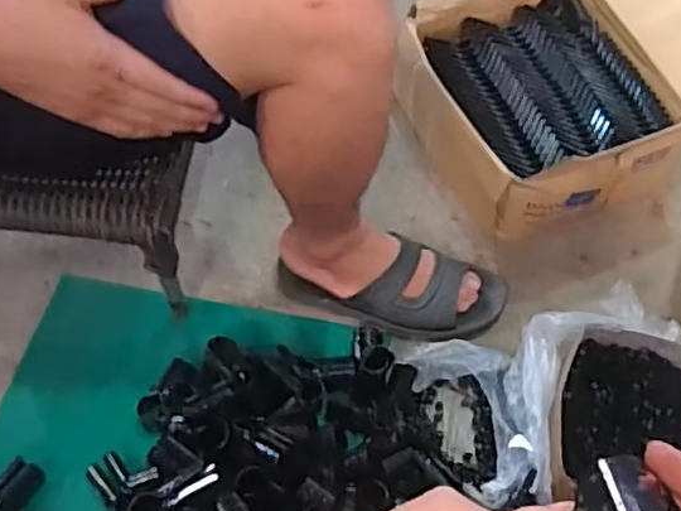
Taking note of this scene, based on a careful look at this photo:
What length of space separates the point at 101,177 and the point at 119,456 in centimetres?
29.4

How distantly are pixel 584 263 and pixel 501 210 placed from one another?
0.141m

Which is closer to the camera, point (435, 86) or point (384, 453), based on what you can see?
point (384, 453)

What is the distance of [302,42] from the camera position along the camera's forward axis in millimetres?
569

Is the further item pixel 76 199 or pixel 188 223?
pixel 188 223

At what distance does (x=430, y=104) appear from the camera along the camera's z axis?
3.440ft

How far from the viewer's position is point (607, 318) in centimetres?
86.8

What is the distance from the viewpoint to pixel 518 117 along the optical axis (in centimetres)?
101.8

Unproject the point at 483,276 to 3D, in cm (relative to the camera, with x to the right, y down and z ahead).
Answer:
(18.1, 2.7, 97.3)

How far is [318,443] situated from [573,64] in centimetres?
65.0

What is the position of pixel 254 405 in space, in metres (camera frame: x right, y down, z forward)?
(-0.090, 0.159, 0.836)

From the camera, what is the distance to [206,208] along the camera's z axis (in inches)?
41.32

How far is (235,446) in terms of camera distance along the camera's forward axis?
2.465ft

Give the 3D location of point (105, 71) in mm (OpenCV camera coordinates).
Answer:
(-170, -134, 597)

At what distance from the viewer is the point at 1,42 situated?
0.588m

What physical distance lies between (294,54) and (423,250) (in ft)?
1.368

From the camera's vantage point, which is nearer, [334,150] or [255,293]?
[334,150]

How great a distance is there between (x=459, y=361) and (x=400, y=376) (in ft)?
0.243

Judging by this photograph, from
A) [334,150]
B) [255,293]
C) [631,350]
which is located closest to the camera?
[334,150]

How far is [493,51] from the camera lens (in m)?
1.107

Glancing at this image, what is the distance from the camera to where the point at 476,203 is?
39.86 inches

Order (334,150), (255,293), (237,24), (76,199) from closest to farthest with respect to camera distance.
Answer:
(237,24), (334,150), (76,199), (255,293)

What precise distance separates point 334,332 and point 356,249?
11.1 centimetres
